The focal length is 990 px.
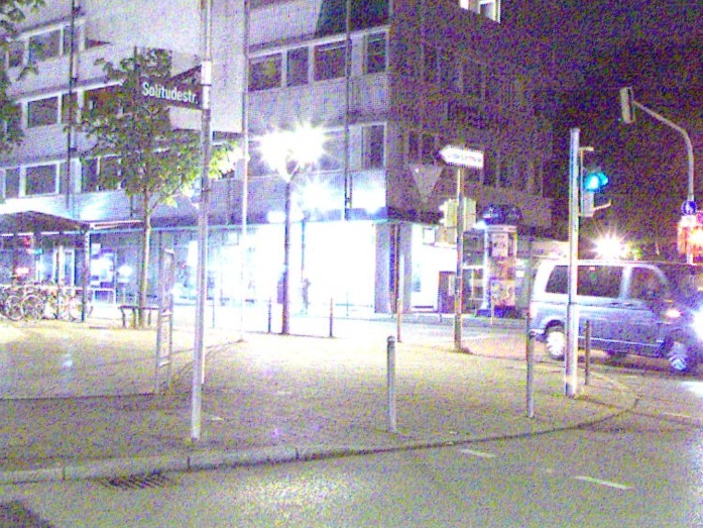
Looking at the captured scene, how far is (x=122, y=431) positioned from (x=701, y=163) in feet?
148

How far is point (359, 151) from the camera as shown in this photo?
3959 centimetres

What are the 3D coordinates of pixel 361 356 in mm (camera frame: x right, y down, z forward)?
(132, 1438, 16099)

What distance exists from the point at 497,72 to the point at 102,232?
71.4ft

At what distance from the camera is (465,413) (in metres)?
10.6

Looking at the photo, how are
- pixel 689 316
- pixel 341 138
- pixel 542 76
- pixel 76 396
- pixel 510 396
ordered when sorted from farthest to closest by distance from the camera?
pixel 542 76 > pixel 341 138 > pixel 689 316 > pixel 510 396 > pixel 76 396

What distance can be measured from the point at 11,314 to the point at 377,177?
1786cm

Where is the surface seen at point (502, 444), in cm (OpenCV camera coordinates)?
(131, 152, 881)

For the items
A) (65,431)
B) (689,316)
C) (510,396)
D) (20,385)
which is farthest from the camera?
(689,316)

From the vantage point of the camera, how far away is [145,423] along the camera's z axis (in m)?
8.80

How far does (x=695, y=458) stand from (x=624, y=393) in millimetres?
4812

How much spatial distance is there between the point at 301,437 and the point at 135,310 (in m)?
14.8

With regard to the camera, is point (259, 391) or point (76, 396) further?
point (259, 391)

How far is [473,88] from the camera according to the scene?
145ft

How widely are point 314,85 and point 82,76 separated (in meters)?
15.6

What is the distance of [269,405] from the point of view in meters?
10.6

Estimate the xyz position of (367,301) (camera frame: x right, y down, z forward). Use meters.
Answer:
(0.61, 1.43, 39.99)

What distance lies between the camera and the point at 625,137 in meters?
54.5

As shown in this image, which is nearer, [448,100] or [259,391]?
[259,391]

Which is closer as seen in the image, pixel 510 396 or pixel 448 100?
pixel 510 396

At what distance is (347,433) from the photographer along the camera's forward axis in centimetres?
900

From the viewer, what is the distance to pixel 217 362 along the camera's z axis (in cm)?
1436

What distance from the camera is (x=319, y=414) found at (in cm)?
1007
